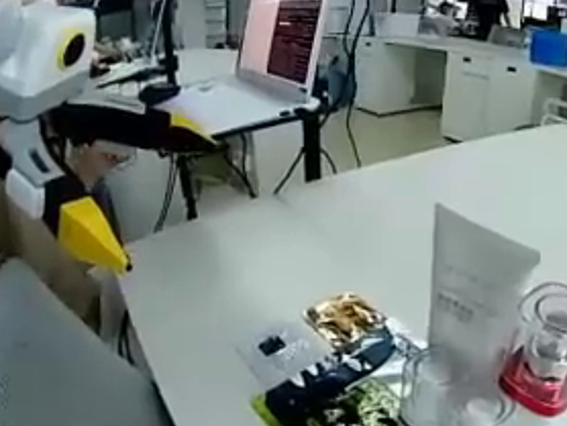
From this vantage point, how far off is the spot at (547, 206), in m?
0.57 m
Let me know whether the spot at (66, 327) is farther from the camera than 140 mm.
yep
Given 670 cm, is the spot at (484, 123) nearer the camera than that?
yep
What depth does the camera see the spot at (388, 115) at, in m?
3.73 m
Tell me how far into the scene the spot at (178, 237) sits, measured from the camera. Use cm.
60 cm
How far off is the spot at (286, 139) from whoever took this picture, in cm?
221 cm
